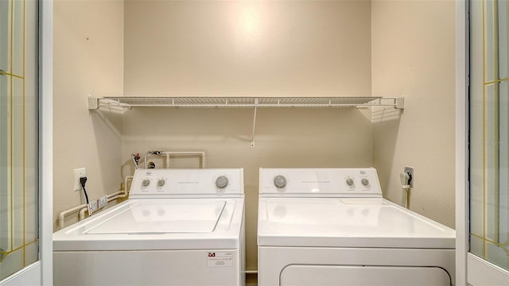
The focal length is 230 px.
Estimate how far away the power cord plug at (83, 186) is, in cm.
138.5
